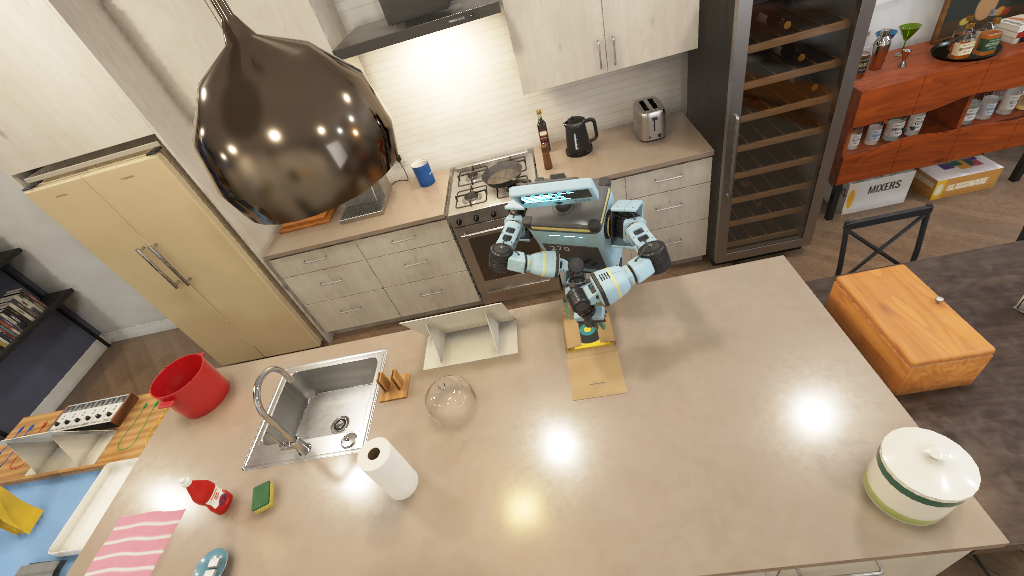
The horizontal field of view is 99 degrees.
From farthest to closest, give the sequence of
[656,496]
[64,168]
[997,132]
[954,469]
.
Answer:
[997,132] > [64,168] > [656,496] > [954,469]

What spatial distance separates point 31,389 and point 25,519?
102.67 inches

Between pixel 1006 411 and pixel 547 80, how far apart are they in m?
2.38

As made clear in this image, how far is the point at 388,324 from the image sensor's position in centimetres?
356.8

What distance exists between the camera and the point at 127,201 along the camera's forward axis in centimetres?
257.9

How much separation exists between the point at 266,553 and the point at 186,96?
97.62 inches

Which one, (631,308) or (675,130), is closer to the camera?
(631,308)

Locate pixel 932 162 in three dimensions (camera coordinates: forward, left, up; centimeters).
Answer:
(284.6, -273.4, 81.6)

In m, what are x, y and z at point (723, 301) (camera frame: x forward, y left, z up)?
(1.759, -0.850, -0.054)

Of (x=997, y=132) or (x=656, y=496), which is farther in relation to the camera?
(x=997, y=132)

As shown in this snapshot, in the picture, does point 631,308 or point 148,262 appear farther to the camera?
point 148,262

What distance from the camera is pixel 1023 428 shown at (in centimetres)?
133.8

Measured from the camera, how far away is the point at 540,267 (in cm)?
176.5

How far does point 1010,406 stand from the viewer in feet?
4.56

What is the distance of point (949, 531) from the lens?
1086 millimetres

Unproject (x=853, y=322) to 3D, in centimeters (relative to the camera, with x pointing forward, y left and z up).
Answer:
(163.0, -127.1, -12.8)

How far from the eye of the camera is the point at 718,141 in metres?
2.55

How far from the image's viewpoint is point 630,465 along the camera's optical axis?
1389 millimetres

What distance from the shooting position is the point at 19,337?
11.390 ft

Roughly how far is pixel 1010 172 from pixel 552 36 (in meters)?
3.43

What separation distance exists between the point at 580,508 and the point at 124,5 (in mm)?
3140

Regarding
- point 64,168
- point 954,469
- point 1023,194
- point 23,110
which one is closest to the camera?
point 954,469

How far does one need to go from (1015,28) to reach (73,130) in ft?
17.12
